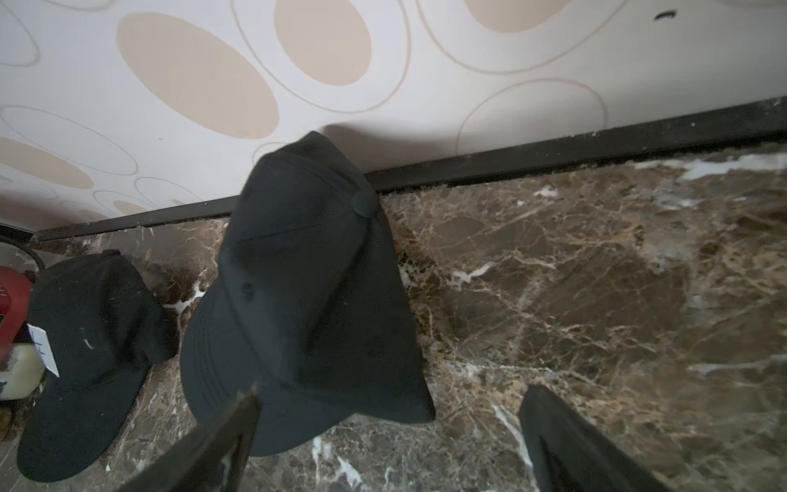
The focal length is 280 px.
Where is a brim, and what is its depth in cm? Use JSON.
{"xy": [222, 367], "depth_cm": 21.5}
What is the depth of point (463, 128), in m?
0.211
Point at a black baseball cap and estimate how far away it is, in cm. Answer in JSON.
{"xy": [301, 323], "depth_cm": 12.7}
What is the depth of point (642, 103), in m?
0.173
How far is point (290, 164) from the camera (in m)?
0.169
